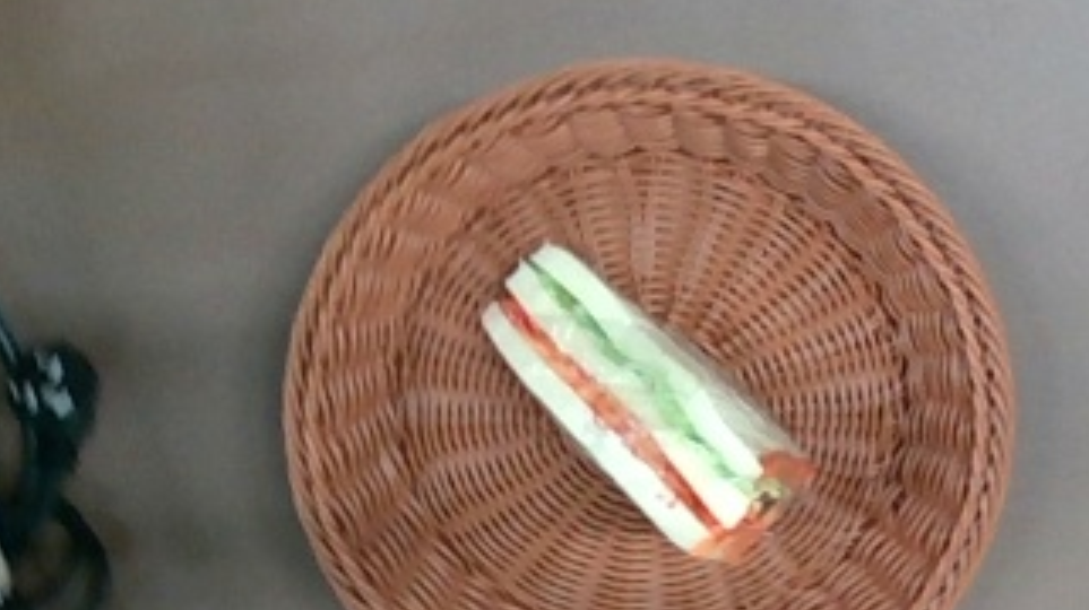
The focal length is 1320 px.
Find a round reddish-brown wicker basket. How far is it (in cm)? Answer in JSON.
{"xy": [761, 225], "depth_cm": 55.7}
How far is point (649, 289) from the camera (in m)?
0.565
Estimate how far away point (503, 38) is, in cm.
55.0
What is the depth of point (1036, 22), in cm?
54.8
